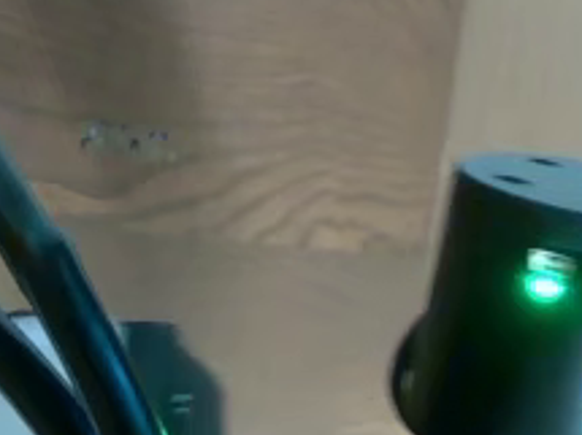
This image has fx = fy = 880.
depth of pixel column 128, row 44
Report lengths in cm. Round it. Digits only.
44
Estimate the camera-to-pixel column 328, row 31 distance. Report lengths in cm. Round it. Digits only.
64
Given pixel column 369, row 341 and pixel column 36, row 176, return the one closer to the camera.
pixel column 36, row 176
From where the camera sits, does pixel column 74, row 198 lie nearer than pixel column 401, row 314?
Yep
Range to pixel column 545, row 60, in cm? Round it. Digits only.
86
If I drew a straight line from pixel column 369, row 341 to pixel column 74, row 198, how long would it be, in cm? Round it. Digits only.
43
